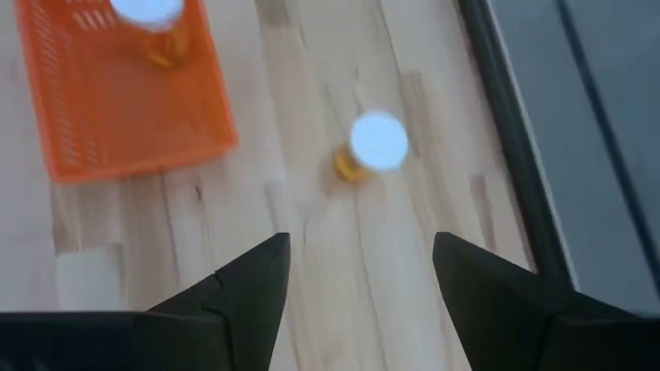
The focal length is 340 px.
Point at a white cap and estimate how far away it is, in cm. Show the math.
Location: (378, 138)
Opposite edges: (378, 111), (378, 171)
Apparent span = 171 - 111 = 60 px
Physical span ≈ 4.6 cm
Distance = focal length × physical span / apparent span = 340 × 4.6 / 60 = 26.1 cm
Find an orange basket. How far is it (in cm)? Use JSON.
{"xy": [134, 117], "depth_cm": 26.8}
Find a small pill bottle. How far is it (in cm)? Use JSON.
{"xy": [152, 20], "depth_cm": 21.9}
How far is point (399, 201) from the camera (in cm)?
30.9
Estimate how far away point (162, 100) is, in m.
0.276
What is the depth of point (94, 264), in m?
0.243
